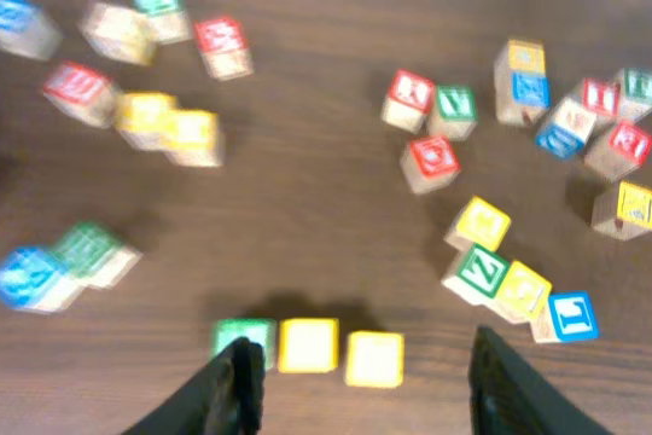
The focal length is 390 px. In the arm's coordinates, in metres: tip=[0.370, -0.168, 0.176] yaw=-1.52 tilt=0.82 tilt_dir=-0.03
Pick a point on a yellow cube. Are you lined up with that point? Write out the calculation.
Yellow cube: pixel (374, 348)
Going straight down, the gripper lands at: (328, 362)
Error right in the picture: about 0.028 m
Error up in the picture: about 0.009 m
Picture right, in the arm's axes = (cos(yaw), sin(yaw)) = (cos(-1.52), sin(-1.52)) = (0.051, -0.999)
Picture up, in the arm's axes = (-sin(yaw), cos(yaw)) = (0.999, 0.051)
Move = error right * picture right + error up * picture up = 0.028 * (0.051, -0.999) + 0.009 * (0.999, 0.051) = (0.010, -0.028) m
New position = tip + move = (0.370, -0.168) + (0.010, -0.028) = (0.380, -0.196) m
Distance to move = sqrt(0.010^2 + (-0.028)^2) = 0.030 m
Lined up (within 0.02 m)? 0.030 >= 0.02, so no
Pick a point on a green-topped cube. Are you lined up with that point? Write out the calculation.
Green-topped cube: pixel (230, 326)
Going straight down, the gripper lands at: (328, 362)
Error right in the picture: about -0.062 m
Error up in the picture: about 0.020 m
Picture right, in the arm's axes = (cos(yaw), sin(yaw)) = (cos(-1.52), sin(-1.52)) = (0.051, -0.999)
Picture up, in the arm's axes = (-sin(yaw), cos(yaw)) = (0.999, 0.051)
Move = error right * picture right + error up * picture up = -0.062 * (0.051, -0.999) + 0.020 * (0.999, 0.051) = (0.017, 0.063) m
New position = tip + move = (0.370, -0.168) + (0.017, 0.063) = (0.387, -0.105) m
Distance to move = sqrt(0.017^2 + 0.063^2) = 0.065 m
Lined up (within 0.02 m)? 0.065 >= 0.02, so no
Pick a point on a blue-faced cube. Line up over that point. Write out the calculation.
Blue-faced cube: pixel (565, 324)
Going straight down, the gripper lands at: (328, 362)
Error right in the picture: about 0.158 m
Error up in the picture: about 0.025 m
Picture right, in the arm's axes = (cos(yaw), sin(yaw)) = (cos(-1.52), sin(-1.52)) = (0.051, -0.999)
Picture up, in the arm's axes = (-sin(yaw), cos(yaw)) = (0.999, 0.051)
Move = error right * picture right + error up * picture up = 0.158 * (0.051, -0.999) + 0.025 * (0.999, 0.051) = (0.033, -0.157) m
New position = tip + move = (0.370, -0.168) + (0.033, -0.157) = (0.403, -0.325) m
Distance to move = sqrt(0.033^2 + (-0.157)^2) = 0.160 m
Lined up to begin with (within 0.02 m)? 0.160 >= 0.02, so no
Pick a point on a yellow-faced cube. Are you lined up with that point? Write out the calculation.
Yellow-faced cube: pixel (482, 222)
Going straight down, the gripper lands at: (328, 362)
Error right in the picture: about 0.107 m
Error up in the picture: about 0.095 m
Picture right, in the arm's axes = (cos(yaw), sin(yaw)) = (cos(-1.52), sin(-1.52)) = (0.051, -0.999)
Picture up, in the arm's axes = (-sin(yaw), cos(yaw)) = (0.999, 0.051)
Move = error right * picture right + error up * picture up = 0.107 * (0.051, -0.999) + 0.095 * (0.999, 0.051) = (0.100, -0.102) m
New position = tip + move = (0.370, -0.168) + (0.100, -0.102) = (0.470, -0.270) m
Distance to move = sqrt(0.100^2 + (-0.102)^2) = 0.143 m
Lined up (within 0.02 m)? 0.143 >= 0.02, so no
